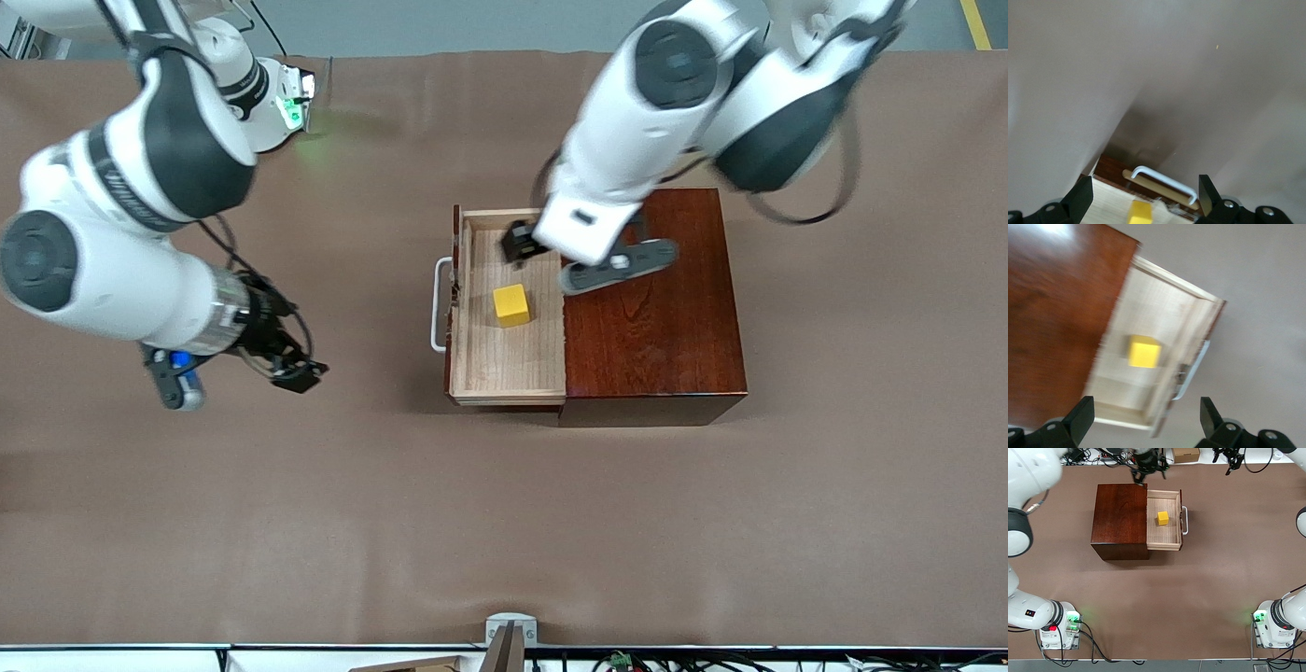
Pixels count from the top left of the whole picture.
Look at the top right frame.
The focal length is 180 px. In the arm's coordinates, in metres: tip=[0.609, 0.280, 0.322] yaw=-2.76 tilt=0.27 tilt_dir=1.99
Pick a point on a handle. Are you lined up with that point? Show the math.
Handle: pixel (1166, 178)
Spot straight below the gripper: (1151, 88)
Error right in the image ≈ 0.033 m
Error up in the image ≈ -0.175 m
Image right, in the arm's axes = (cos(yaw), sin(yaw)) = (cos(-2.76), sin(-2.76)) = (-0.928, -0.372)
Image up, in the arm's axes = (-sin(yaw), cos(yaw)) = (0.372, -0.928)
Move = error right · image right + error up · image up = 0.033 · (-0.928, -0.372) + (-0.175) · (0.372, -0.928) = (-0.096, 0.150) m
Target = tip + move = (0.609, 0.280) + (-0.096, 0.150) = (0.513, 0.430) m
Length of the move = √((-0.096)² + 0.150²) = 0.178 m
Lined up (within 0.02 m)? 0.178 ≥ 0.02, so no
